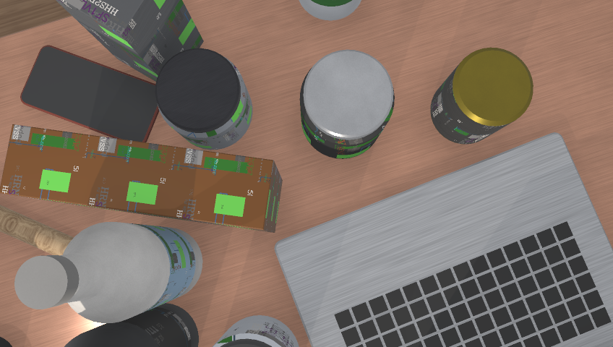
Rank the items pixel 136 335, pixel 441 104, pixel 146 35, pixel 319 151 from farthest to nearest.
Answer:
pixel 319 151 > pixel 441 104 > pixel 146 35 > pixel 136 335

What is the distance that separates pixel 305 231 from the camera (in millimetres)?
628

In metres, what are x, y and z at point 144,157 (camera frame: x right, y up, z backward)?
(-0.132, 0.013, -0.484)

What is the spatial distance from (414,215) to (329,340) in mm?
158

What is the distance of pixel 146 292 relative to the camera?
0.441 m

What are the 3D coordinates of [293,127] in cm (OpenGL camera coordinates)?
(-1.4, 5.0, -65.2)

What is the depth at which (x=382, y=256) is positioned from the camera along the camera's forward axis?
62.4cm

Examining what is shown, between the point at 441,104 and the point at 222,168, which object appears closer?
the point at 222,168

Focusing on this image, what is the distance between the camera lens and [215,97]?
553 mm

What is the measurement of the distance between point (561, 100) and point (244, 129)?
0.347 meters

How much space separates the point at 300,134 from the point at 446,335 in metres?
0.260

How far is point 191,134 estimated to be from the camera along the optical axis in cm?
56.7

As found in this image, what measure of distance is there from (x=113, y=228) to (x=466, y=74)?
334 millimetres

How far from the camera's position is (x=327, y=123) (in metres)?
0.531

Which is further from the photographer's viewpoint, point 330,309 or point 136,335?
point 330,309

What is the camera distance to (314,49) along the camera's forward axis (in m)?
0.662

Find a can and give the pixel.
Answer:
(481, 95)

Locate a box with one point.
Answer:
[142, 178]

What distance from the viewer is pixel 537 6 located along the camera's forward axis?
2.186 ft
